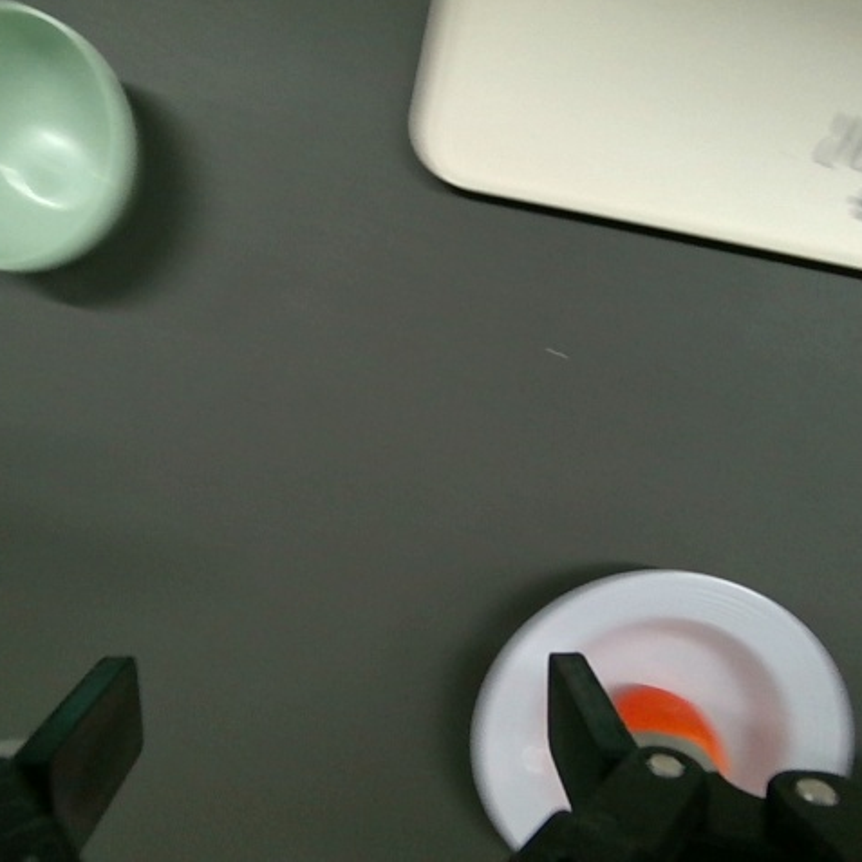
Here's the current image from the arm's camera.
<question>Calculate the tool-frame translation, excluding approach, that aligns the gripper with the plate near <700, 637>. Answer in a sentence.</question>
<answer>Move the gripper 199 mm right and 83 mm down.</answer>
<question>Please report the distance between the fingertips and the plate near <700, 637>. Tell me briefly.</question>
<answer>roughly 334 mm</answer>
